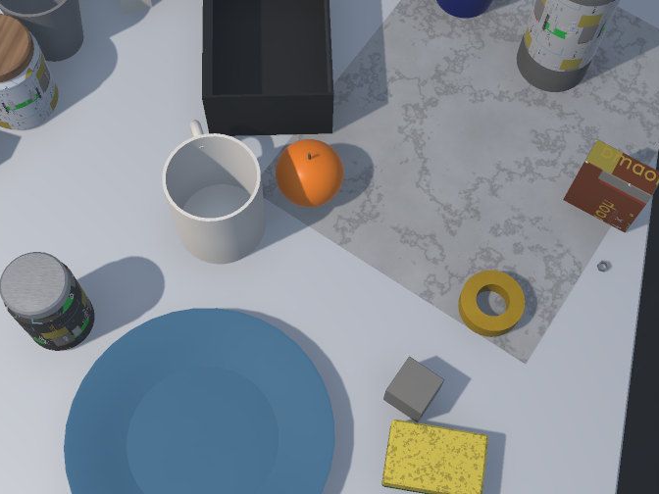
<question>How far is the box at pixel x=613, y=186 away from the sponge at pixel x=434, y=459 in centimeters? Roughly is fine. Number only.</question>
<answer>30</answer>
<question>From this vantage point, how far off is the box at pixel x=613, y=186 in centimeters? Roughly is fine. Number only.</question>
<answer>91</answer>
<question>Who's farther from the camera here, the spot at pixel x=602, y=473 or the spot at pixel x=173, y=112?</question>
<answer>spot at pixel x=173, y=112</answer>
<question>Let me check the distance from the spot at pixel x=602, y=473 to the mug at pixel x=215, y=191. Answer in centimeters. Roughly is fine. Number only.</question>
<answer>45</answer>
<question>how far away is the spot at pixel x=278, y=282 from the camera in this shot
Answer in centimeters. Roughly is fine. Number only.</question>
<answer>94</answer>
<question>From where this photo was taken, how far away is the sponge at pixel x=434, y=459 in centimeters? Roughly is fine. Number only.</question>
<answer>85</answer>
